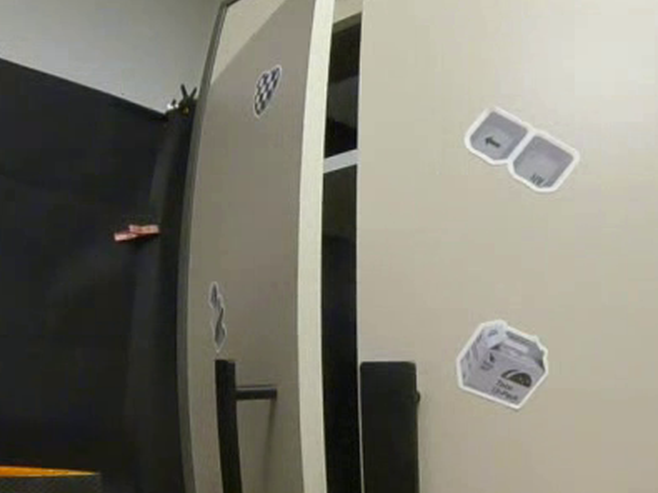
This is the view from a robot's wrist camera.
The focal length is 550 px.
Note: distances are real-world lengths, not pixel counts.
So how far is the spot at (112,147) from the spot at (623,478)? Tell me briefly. Around 151.3 centimeters.
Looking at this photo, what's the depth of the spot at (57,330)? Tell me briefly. About 114.6 centimeters.
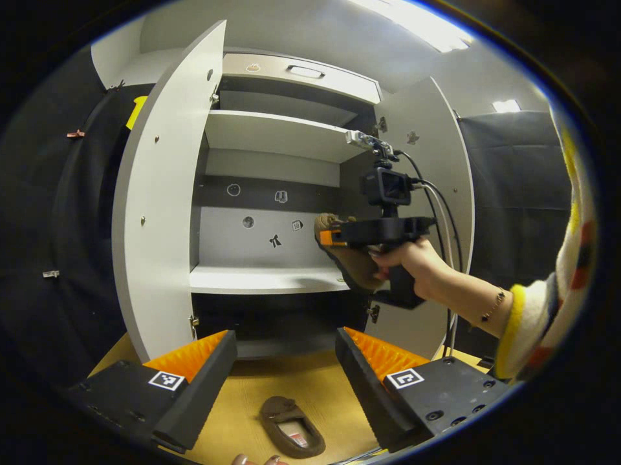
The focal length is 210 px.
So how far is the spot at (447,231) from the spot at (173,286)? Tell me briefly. Around 48.8 centimeters.
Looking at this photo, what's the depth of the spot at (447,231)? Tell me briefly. About 34.0 centimeters.
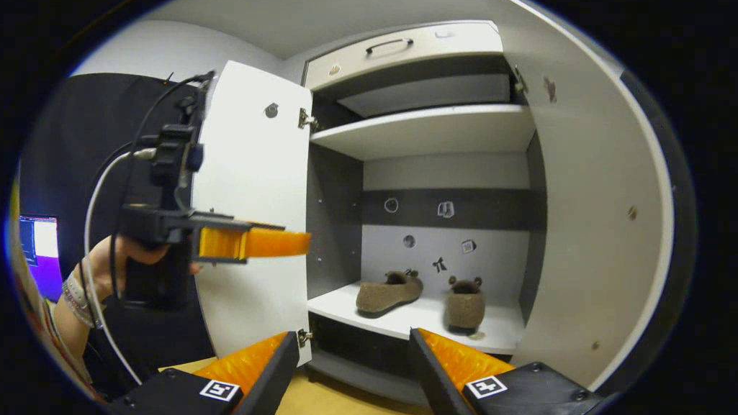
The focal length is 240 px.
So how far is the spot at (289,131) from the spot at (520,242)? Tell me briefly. Around 64.6 centimeters.
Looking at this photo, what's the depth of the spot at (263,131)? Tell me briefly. About 41.0 centimeters.
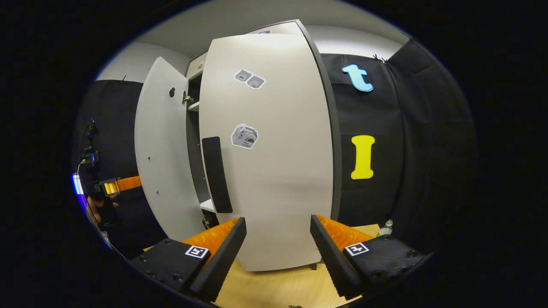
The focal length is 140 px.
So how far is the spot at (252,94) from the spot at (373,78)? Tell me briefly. Around 86.9 centimeters.
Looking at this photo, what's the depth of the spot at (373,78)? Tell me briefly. About 56.9 centimeters.
